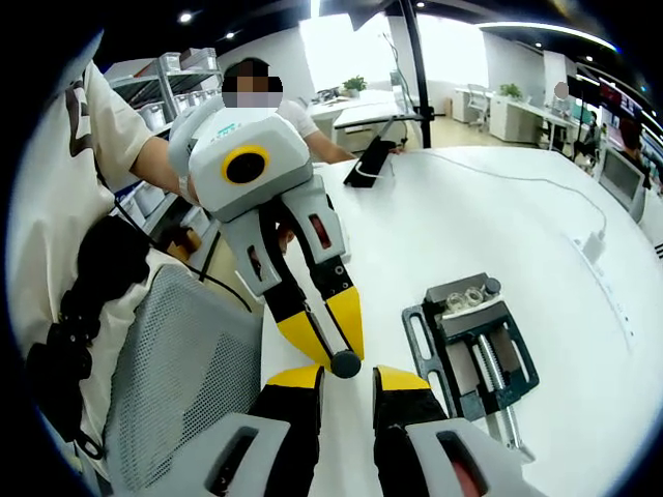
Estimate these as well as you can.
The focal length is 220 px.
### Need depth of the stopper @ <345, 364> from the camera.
11.9 centimetres

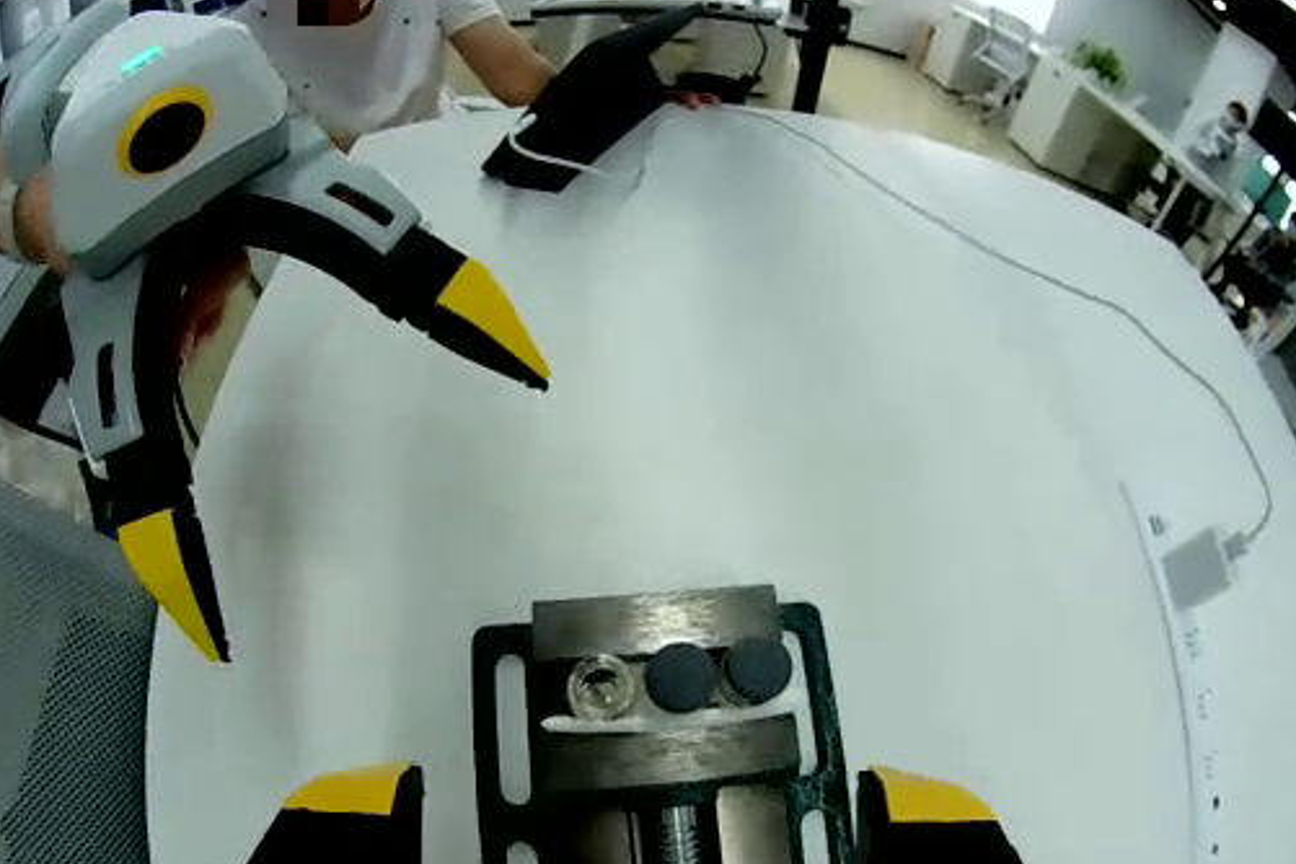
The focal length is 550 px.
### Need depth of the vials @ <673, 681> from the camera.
13.9 centimetres

